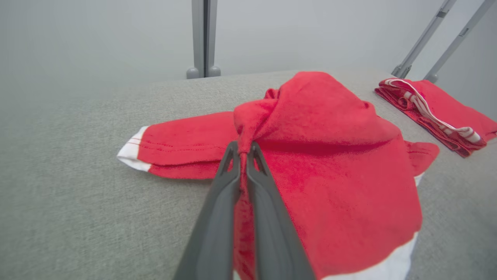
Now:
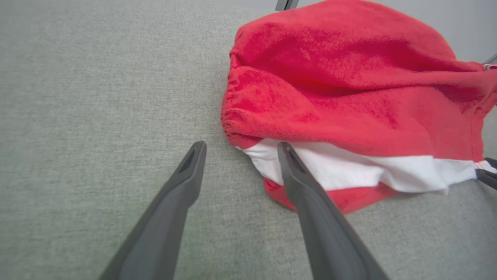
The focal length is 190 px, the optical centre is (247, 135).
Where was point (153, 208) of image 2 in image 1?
on the gripper
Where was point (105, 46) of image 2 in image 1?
out of view
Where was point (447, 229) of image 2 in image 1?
out of view
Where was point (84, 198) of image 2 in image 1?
out of view
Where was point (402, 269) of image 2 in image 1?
out of view
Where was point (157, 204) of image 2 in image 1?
on the gripper
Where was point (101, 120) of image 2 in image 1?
out of view
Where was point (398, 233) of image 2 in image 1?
out of view
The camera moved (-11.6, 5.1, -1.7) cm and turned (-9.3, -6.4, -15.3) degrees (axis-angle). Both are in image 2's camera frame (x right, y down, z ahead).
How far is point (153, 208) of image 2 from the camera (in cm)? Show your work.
In image 1: it moves with the camera, so can't triangulate
Estimated depth ≈ 6.5 cm
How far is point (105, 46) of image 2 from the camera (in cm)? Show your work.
In image 1: out of view, so can't triangulate
Estimated depth ≈ 16.7 cm
